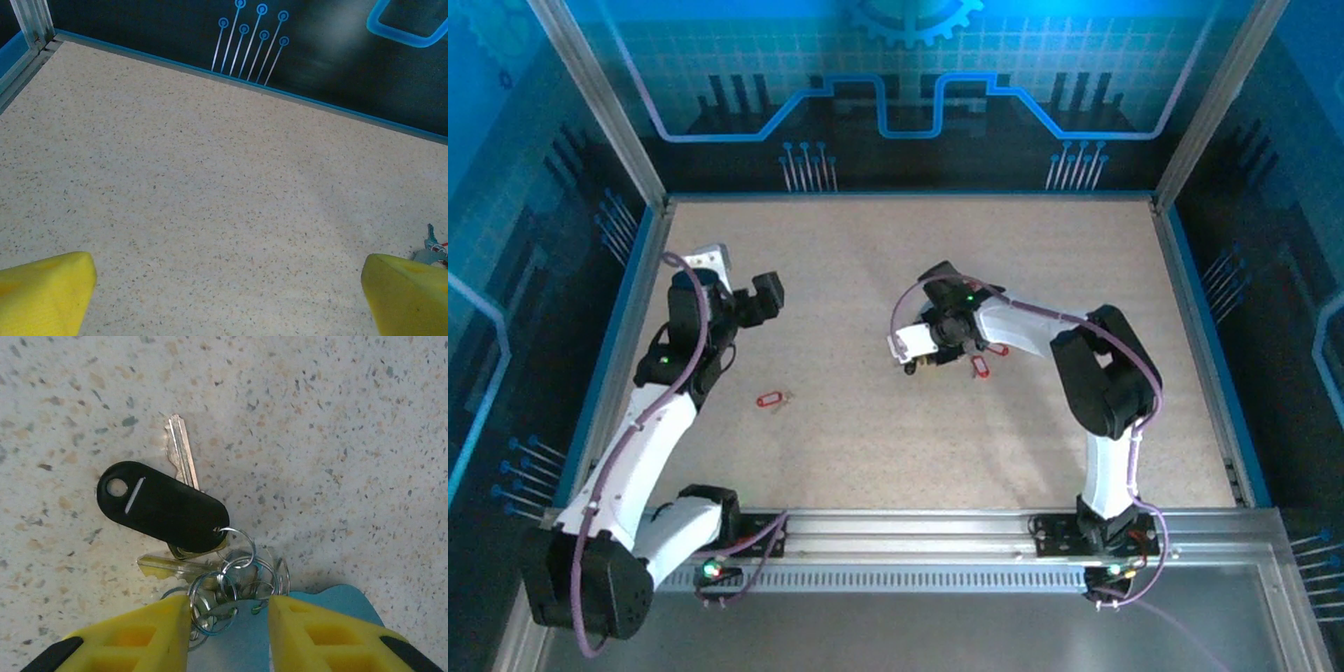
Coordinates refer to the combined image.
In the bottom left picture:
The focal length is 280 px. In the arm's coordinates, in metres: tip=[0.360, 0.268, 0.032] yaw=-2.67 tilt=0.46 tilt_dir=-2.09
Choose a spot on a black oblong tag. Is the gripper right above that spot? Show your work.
Black oblong tag: pixel (161, 507)
Spot straight below the gripper: (209, 582)
Error right in the image ≈ -0.018 m
Error up in the image ≈ 0.034 m
Image right, in the arm's axes = (cos(yaw), sin(yaw)) = (cos(-2.67), sin(-2.67)) = (-0.891, -0.454)
Image up, in the arm's axes = (-sin(yaw), cos(yaw)) = (0.454, -0.891)
Move = error right * image right + error up * image up = -0.018 * (-0.891, -0.454) + 0.034 * (0.454, -0.891) = (0.031, -0.022) m
New position = tip + move = (0.360, 0.268) + (0.031, -0.022) = (0.391, 0.246) m
Distance to move = sqrt(0.031^2 + (-0.022)^2) = 0.038 m
Lined up (within 0.02 m)? 0.038 >= 0.02, so no
